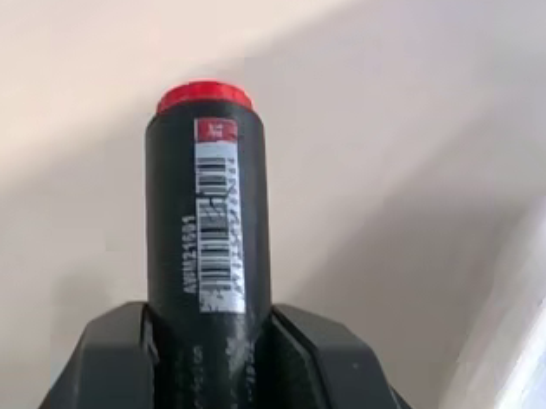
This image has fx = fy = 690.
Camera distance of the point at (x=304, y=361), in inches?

2.9 in.

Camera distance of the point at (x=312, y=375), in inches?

2.8 in.

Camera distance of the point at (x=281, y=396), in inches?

3.1 in.

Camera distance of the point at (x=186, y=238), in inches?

3.5 in.

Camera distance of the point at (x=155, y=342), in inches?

3.3 in.

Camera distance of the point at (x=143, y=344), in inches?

2.9 in.

